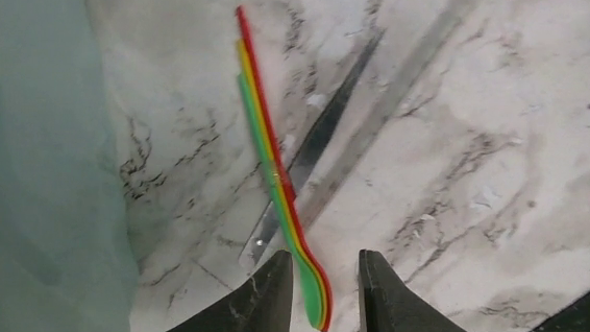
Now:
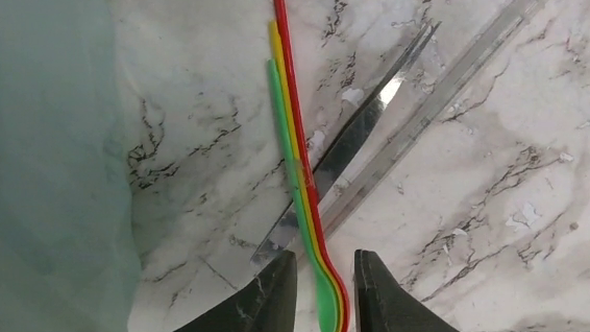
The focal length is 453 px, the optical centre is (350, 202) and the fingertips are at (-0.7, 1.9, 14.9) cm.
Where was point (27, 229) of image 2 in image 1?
[32, 244]
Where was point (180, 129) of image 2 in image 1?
[165, 143]
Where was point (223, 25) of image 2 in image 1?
[196, 47]
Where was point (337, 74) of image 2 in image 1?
[300, 82]
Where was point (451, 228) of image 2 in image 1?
[419, 214]
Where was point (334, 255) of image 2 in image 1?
[314, 246]
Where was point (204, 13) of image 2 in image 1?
[179, 38]
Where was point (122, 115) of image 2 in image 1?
[113, 133]
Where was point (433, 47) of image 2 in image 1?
[383, 51]
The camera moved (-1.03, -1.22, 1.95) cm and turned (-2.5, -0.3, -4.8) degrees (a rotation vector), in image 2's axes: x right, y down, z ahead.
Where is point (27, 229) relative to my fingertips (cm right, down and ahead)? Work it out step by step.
Same point in image 1: (32, 244)
Lens distortion: small
Corrected for the turn = (32, 244) rotated by (2.5, 0.3, 4.8) degrees = (35, 198)
Disparity in y = 198 - 229 = -31 px
Pixels from centre = 198 - 202 = -4 px
Depth = (focal length * move down - pixels from centre * move ahead) / disparity = (453 * (-1.22) - (-4) * 1.95) / (-31) = (-552.66 - (-7.8)) / (-31) = -544.86 / (-31) = 17.6 cm
Right of the camera ~ -12.7 cm
Down from the camera ~ 1.0 cm
Offset = (right, down, depth) - fingertips = (-12.7, 1.0, 17.6) - (-0.7, 1.9, 14.9) = (-12.0, -0.9, 2.7) cm
Would closing now pinch that exact spot? no
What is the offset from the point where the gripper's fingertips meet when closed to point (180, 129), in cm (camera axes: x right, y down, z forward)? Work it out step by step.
Same point in image 1: (165, 143)
Lens distortion: small
Corrected for the turn = (165, 143) rotated by (2.5, 0.3, 4.8) degrees = (173, 108)
Disparity in y = 108 - 129 = -21 px
Pixels from centre = 108 - 202 = -94 px
Depth = (focal length * move down - pixels from centre * move ahead) / disparity = (453 * (-1.22) - (-94) * 1.95) / (-21) = (-552.66 - (-183.3)) / (-21) = -369.36 / (-21) = 17.6 cm
Right of the camera = (x - centre x) * depth / focal length = (180 - 350) * 17.6 / 453 = -6.6 cm
Down from the camera = (y - centre y) * depth / focal length = (129 - 202) * 17.6 / 453 = -2.8 cm
Offset = (right, down, depth) - fingertips = (-6.6, -2.8, 17.6) - (-0.7, 1.9, 14.9) = (-5.9, -4.7, 2.7) cm
Would closing now pinch that exact spot? no
